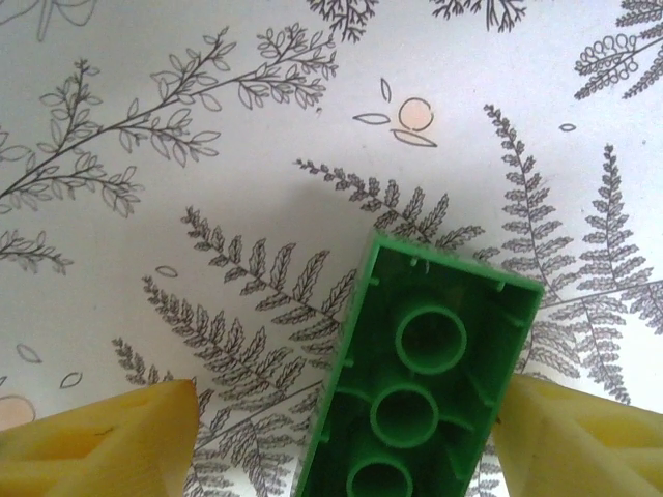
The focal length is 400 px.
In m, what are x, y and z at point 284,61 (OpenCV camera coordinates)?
(-0.011, -0.041, 0.088)

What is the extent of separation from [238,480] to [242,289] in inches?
2.02

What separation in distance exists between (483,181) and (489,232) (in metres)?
0.012

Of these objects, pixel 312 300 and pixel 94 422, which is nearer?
pixel 94 422

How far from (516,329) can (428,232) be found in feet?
0.092

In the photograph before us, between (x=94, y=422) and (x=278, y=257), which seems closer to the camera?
(x=94, y=422)

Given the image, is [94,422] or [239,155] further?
[239,155]

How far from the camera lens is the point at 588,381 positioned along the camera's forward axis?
97 mm

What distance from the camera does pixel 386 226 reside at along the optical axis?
93 mm

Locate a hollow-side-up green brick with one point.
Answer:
(420, 384)

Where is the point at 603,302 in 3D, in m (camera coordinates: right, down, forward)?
(0.063, 0.013, 0.094)

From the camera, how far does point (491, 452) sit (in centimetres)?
10.1

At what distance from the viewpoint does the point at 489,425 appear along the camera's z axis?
80 millimetres

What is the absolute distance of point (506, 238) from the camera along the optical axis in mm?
92

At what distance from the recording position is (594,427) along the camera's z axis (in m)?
0.070

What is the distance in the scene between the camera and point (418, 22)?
0.283 ft

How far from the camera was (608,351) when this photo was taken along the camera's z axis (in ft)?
0.314

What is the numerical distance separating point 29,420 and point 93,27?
3.88 inches

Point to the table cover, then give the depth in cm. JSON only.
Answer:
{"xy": [156, 260], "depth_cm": 9.6}
